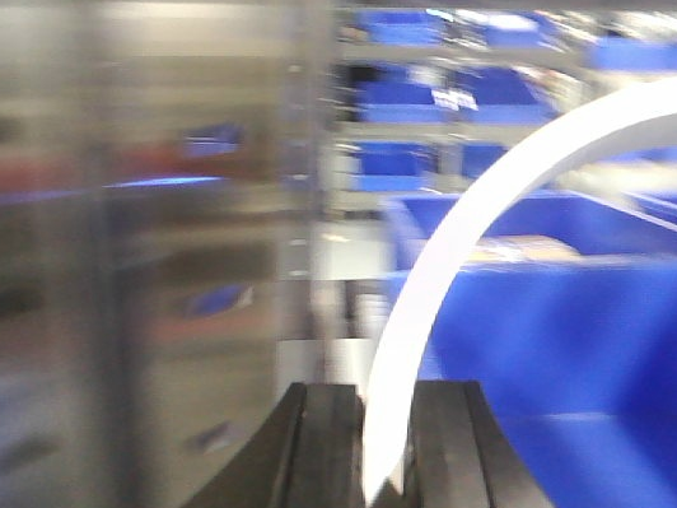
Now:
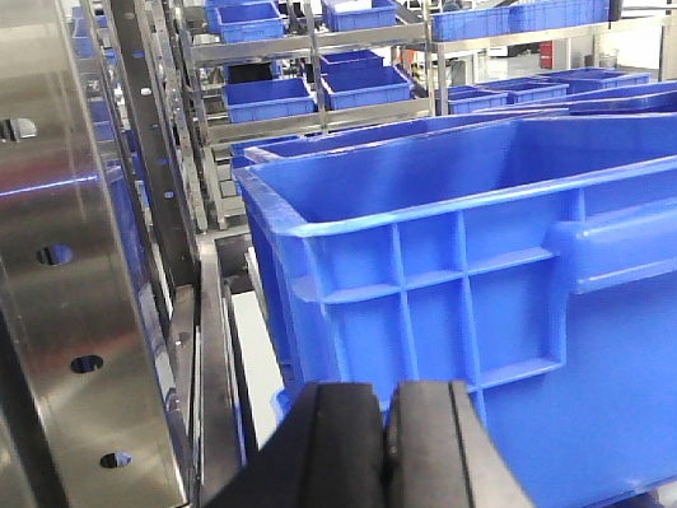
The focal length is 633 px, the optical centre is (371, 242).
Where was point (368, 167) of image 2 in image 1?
[519, 288]
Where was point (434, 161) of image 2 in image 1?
[593, 292]
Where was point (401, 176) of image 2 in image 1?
[553, 302]
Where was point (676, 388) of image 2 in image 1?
out of view
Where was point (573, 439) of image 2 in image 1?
out of view
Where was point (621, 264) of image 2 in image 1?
out of view
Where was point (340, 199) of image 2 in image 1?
[482, 316]
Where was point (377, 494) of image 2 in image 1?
on the gripper
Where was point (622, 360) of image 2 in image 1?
out of view
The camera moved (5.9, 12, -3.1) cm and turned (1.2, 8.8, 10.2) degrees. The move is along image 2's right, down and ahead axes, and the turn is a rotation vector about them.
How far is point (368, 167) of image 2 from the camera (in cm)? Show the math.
Match in image 1: (519, 288)
Lens distortion: small
Corrected for the turn = (519, 288) rotated by (-1.2, -8.8, -10.2) degrees = (427, 282)
Parallax in y = 282 - 167 = 115 px
Pixels from centre = 282 - 242 = 40 px
Depth = (focal length * move down - pixels from centre * move ahead) / parallax = (633 * 12 - 40 * (-3.1)) / 115 = (7596 - (-124)) / 115 = 7720 / 115 = 67.1 cm
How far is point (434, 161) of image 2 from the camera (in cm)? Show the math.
Match in image 1: (593, 292)
Lens distortion: small
Corrected for the turn = (593, 292) rotated by (-1.2, -8.8, -10.2) degrees = (495, 273)
Parallax in y = 273 - 161 = 112 px
Pixels from centre = 273 - 242 = 31 px
Depth = (focal length * move down - pixels from centre * move ahead) / parallax = (633 * 12 - 31 * (-3.1)) / 112 = (7596 - (-96.1)) / 112 = 7692.1 / 112 = 68.7 cm
